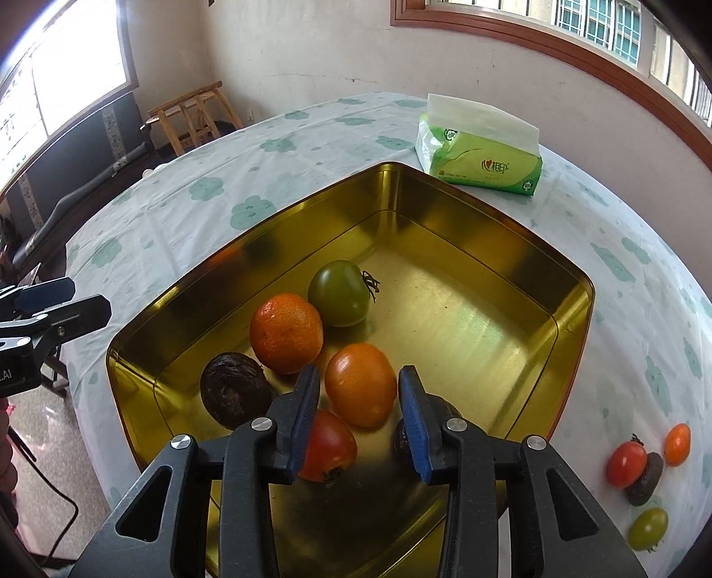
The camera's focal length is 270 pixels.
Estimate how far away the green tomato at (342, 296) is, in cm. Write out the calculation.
True size ≈ 3.6 cm
Opposite edges: (313, 276), (367, 314)
Size in the image = √((367 - 313)² + (314 - 276)²) = 66 px
Depth = focal length · true size / size in the image = 270 · 3.6 / 66 = 14.7 cm
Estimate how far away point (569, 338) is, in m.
0.125
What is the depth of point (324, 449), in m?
0.099
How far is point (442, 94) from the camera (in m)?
0.634
